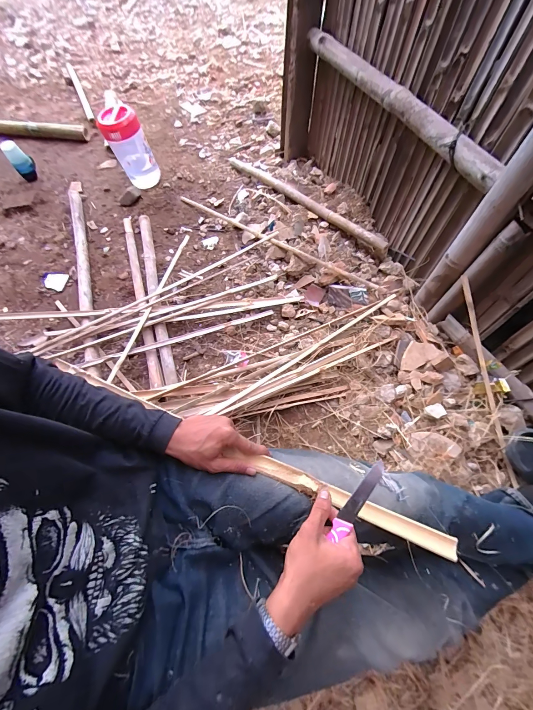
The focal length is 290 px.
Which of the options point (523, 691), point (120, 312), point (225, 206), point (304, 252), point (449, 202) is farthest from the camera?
point (225, 206)

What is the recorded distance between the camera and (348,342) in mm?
913

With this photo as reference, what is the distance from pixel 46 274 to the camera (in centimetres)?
109.7

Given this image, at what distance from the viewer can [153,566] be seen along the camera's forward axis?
37.6 centimetres

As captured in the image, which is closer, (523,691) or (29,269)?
(523,691)

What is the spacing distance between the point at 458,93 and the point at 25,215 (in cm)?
162.2

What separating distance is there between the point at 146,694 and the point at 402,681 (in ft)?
1.676

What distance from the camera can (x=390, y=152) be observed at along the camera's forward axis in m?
0.944

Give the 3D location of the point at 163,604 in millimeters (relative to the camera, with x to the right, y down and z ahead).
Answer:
(-133, 323, 373)

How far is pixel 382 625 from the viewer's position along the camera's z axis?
411mm

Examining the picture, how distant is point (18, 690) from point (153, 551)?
15.3 centimetres

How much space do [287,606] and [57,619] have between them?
238mm

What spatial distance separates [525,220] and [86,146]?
1.952 meters

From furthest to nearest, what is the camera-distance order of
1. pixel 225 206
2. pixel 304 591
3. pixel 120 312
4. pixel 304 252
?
pixel 225 206 > pixel 304 252 > pixel 120 312 > pixel 304 591

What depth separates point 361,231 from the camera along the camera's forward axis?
101.7 centimetres

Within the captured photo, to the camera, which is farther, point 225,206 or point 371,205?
point 225,206

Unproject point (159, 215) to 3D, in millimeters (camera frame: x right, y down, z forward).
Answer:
(-469, -613, 1267)

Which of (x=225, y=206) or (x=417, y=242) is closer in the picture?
(x=417, y=242)

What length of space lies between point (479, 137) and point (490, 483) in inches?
33.11

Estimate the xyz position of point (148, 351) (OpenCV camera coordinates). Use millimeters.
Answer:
(-373, -12, 908)

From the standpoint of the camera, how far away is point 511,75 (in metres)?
0.600

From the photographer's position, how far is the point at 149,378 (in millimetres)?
883

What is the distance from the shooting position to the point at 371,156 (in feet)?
3.267
